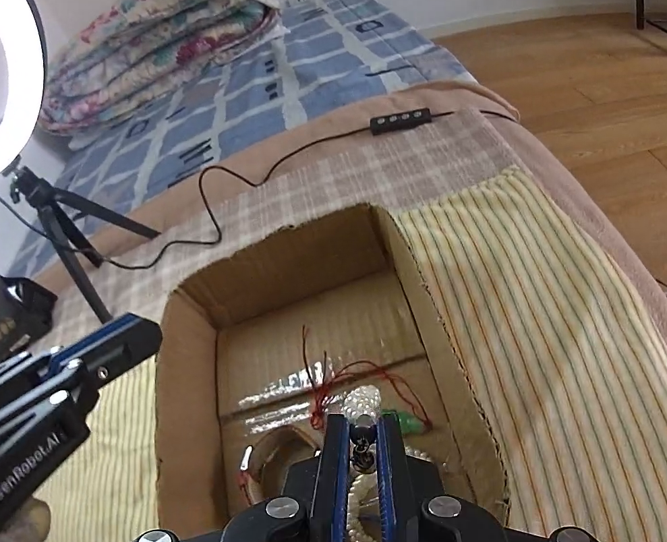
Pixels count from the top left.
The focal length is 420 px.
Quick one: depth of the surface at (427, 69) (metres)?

0.555 metres

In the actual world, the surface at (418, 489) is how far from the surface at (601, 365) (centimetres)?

18.7 centimetres

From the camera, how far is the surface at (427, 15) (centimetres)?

134.8 centimetres

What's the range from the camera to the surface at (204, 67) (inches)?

38.1 inches

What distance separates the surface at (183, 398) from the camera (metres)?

0.253 metres

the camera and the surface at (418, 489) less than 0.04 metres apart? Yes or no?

No

